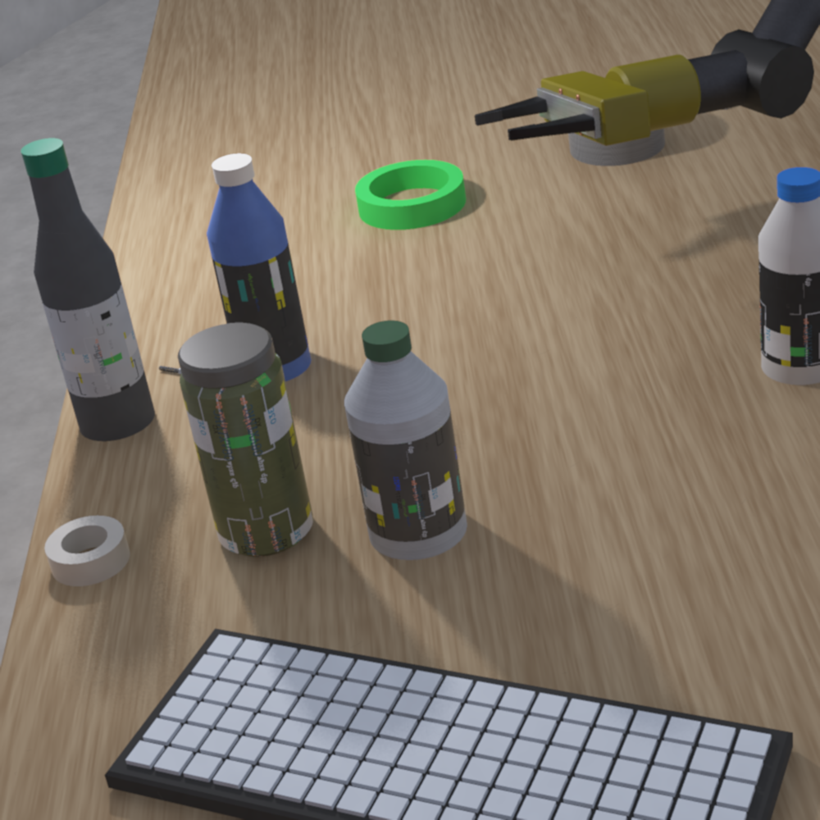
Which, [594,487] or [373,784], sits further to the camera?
[594,487]

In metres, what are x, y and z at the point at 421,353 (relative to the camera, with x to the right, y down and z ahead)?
(0.009, -0.045, 1.282)

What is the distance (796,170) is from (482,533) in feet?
1.103

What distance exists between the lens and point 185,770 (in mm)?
891

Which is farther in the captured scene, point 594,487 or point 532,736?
point 594,487

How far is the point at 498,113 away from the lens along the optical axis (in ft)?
4.358

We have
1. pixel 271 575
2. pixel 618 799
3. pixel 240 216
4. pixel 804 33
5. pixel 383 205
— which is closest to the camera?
pixel 618 799

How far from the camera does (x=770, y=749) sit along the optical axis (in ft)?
2.785

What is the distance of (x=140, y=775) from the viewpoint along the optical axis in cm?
89.7

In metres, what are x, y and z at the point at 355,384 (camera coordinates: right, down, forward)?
(-0.034, -0.016, 1.016)

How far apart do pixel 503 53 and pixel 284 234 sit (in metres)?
0.696

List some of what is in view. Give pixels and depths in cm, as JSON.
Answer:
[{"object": "keyboard", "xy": [430, 745], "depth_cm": 88.3}, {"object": "jar", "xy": [245, 439], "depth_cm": 102.3}]

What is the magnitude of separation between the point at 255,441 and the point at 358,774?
24.7 cm

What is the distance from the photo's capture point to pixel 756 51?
4.360 feet

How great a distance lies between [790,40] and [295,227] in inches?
18.87

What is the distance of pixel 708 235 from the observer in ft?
4.546

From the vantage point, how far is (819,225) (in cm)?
111.1

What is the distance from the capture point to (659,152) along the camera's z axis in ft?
5.076
